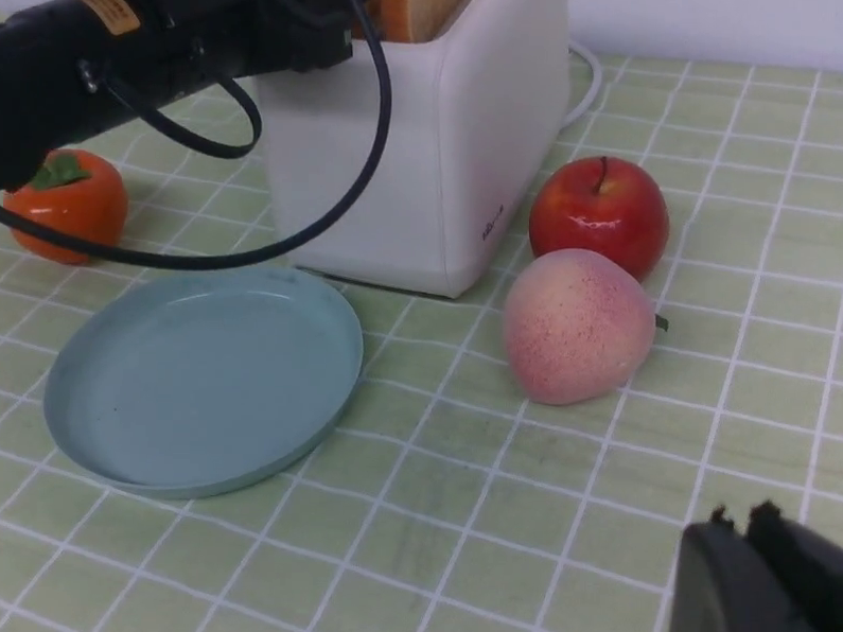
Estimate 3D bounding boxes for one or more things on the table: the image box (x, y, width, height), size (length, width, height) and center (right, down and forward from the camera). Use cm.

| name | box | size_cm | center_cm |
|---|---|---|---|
| pink peach | [504, 249, 152, 156] | [7.4, 5.0, 7.5] | [8.2, 1.4, 51.5] |
| blue-gray plate | [43, 267, 320, 232] | [18.0, 17.1, 1.8] | [-12.9, 3.6, 57.2] |

